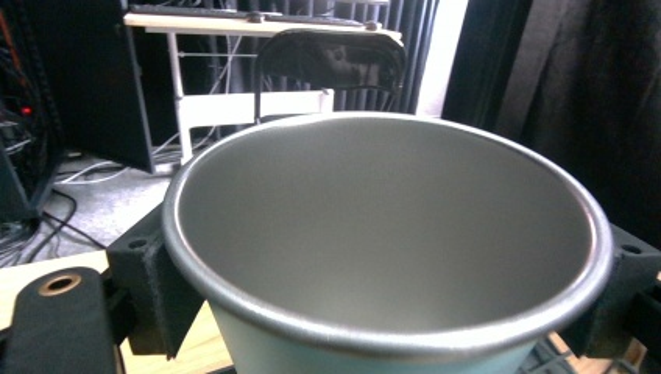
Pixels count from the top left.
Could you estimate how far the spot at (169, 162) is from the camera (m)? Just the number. 1.82
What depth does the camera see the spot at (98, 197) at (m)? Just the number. 1.50
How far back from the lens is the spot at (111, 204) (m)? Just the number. 1.46
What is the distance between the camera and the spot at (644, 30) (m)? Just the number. 1.01
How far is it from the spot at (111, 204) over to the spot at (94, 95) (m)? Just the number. 0.47
